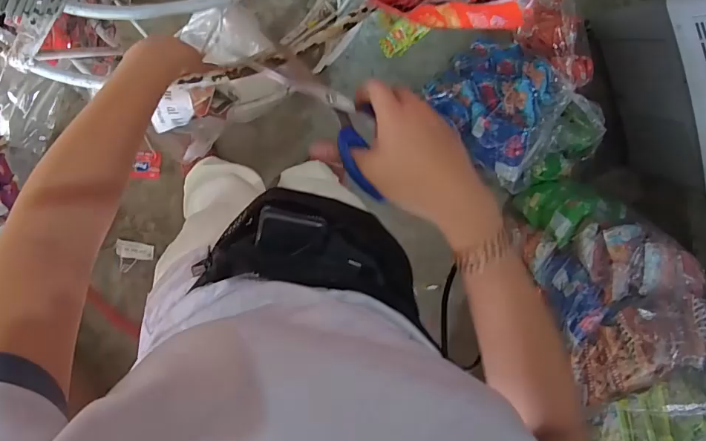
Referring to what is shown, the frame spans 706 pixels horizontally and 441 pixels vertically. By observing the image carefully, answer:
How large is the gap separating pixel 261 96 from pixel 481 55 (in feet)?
2.421

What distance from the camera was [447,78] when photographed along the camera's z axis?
127.4 centimetres

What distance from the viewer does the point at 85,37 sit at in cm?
65.4

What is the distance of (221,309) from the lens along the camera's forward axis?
1.036ft

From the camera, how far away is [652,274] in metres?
0.876

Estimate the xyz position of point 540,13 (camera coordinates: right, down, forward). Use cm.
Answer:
(55.3, -56.7, 110.9)

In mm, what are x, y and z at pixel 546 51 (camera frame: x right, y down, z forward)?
(563, -466, 1135)

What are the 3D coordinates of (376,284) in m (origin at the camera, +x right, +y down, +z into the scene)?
(0.021, 0.054, 0.396)

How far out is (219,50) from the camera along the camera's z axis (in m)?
0.992

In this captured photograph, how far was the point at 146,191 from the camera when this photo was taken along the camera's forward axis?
1236 millimetres

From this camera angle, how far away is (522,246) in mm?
1283

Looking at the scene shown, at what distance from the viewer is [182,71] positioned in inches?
15.16

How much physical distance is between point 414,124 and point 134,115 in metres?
0.216

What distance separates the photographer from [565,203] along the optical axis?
3.902 ft
